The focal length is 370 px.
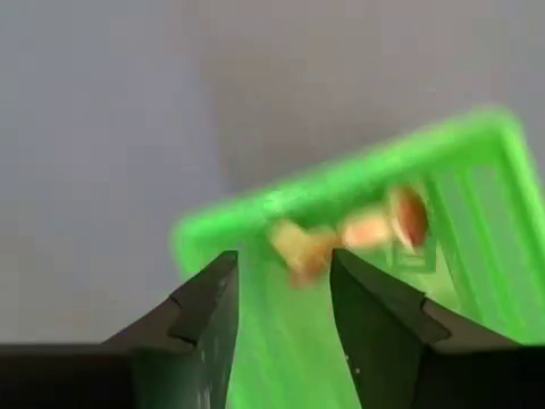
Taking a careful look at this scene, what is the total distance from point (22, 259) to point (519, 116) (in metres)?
0.265

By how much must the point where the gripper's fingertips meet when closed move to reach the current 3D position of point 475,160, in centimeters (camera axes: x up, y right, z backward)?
(3.4, 6.8, -2.8)

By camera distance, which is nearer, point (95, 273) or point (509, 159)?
point (509, 159)

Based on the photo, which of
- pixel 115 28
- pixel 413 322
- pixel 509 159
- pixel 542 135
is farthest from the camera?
pixel 115 28

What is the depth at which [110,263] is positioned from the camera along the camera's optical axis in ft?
0.652

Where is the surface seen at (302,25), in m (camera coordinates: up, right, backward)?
(0.083, 0.014, -0.172)

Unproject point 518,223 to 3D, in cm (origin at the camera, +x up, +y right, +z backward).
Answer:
(-0.7, 8.5, -13.2)

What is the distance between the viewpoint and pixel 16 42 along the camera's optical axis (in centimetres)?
19.4

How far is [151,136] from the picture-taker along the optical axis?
188 millimetres

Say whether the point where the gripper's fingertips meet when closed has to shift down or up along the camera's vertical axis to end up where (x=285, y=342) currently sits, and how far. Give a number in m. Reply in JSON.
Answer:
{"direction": "down", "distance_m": 0.049}

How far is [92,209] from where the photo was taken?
0.197 metres

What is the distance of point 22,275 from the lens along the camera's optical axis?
0.208 m

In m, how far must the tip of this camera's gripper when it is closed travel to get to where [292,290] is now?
0.072

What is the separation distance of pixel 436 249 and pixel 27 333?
0.230 meters

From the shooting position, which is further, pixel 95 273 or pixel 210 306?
pixel 95 273

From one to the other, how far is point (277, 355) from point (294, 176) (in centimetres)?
8.8

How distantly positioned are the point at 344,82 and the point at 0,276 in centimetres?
22.2

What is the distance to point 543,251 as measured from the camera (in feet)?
0.417

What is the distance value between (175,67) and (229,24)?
0.112ft

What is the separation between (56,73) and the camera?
19.3cm

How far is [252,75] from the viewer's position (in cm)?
17.8

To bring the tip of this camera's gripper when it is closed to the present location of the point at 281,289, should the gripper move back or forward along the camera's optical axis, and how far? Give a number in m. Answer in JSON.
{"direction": "forward", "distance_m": 0.069}

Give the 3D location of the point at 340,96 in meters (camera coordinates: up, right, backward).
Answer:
(0.050, 0.031, -0.173)

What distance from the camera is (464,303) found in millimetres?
168

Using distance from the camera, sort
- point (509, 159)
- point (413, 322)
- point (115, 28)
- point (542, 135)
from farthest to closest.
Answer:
point (115, 28) → point (542, 135) → point (509, 159) → point (413, 322)

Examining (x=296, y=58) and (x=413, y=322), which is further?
(x=296, y=58)

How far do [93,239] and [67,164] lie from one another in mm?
43
